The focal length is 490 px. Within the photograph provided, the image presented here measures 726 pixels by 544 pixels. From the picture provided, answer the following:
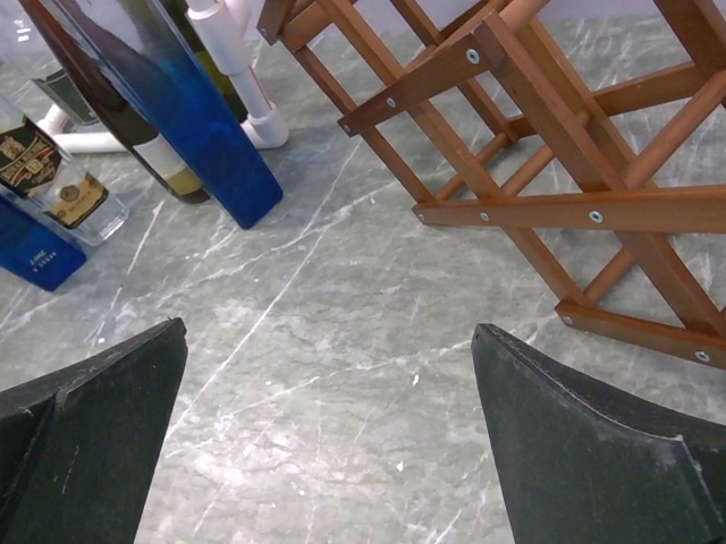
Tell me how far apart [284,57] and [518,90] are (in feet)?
1.572

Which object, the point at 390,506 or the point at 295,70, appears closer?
the point at 390,506

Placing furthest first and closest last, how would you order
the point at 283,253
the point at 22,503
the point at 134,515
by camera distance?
the point at 283,253 > the point at 134,515 > the point at 22,503

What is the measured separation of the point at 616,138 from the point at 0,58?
3.380 feet

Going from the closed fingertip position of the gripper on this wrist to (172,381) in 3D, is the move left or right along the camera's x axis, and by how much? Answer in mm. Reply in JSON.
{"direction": "left", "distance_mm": 41}

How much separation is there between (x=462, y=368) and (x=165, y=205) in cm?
38.9

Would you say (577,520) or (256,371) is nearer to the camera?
(577,520)

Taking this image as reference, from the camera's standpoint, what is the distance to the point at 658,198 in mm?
219

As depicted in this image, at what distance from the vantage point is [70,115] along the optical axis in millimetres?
613

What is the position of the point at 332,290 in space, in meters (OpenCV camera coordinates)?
(-0.028, 0.017, 0.458)

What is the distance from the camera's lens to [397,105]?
331 millimetres

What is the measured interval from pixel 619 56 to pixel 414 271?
312 millimetres

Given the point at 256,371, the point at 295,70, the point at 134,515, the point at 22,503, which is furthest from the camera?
the point at 295,70

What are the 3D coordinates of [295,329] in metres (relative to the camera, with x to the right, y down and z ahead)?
(-0.062, 0.052, 0.449)

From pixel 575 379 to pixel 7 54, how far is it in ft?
3.588

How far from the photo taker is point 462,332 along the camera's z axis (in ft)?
1.339

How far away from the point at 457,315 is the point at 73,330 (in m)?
0.405

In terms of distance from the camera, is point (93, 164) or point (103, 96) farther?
point (93, 164)

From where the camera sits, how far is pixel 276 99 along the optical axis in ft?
1.985

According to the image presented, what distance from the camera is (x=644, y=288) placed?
0.387 meters

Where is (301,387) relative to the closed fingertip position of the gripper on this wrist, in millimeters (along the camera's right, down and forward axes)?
(-42, 81, 272)

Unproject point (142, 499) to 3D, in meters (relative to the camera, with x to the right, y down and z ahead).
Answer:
(-0.052, 0.054, 0.114)

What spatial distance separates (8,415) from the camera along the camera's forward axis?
73mm

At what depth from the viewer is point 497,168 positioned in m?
0.471

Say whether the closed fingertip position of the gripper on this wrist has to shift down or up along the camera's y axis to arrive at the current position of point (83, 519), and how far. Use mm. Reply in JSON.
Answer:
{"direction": "down", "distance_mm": 29}

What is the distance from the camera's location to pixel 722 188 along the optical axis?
0.639 feet

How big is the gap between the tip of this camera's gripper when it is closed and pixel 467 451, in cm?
25.9
